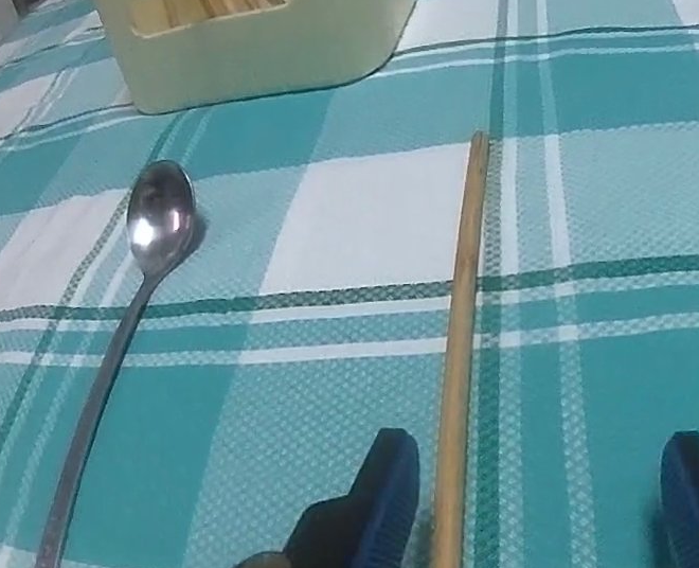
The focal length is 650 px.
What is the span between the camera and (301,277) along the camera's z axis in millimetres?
220

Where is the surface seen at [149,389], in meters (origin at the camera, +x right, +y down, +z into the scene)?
(-0.066, 0.033, 0.203)

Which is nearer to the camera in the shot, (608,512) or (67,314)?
(608,512)

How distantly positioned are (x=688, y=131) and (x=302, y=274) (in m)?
0.15

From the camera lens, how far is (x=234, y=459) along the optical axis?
17.5 cm

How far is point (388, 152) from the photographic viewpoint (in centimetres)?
26.0

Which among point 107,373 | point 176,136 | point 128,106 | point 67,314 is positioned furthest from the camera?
point 128,106

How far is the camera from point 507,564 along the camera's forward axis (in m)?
0.13

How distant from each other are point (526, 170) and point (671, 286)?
2.98 inches

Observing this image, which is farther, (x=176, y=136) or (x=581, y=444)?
(x=176, y=136)

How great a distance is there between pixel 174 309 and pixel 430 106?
139 mm

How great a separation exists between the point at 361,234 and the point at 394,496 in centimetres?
13.1

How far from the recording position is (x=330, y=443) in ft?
0.56

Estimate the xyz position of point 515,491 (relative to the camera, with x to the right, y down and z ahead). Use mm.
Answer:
(37, 49, 144)

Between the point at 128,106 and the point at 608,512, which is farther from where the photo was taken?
the point at 128,106

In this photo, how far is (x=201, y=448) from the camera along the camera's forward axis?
0.592 feet

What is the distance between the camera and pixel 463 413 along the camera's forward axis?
16.2 cm

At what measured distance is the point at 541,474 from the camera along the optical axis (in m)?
0.14

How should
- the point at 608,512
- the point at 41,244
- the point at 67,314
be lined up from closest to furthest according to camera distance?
the point at 608,512 < the point at 67,314 < the point at 41,244

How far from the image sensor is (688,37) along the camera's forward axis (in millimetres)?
271

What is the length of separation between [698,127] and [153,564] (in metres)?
0.24

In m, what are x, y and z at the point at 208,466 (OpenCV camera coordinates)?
(-0.041, 0.050, 0.175)

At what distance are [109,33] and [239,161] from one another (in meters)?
0.12
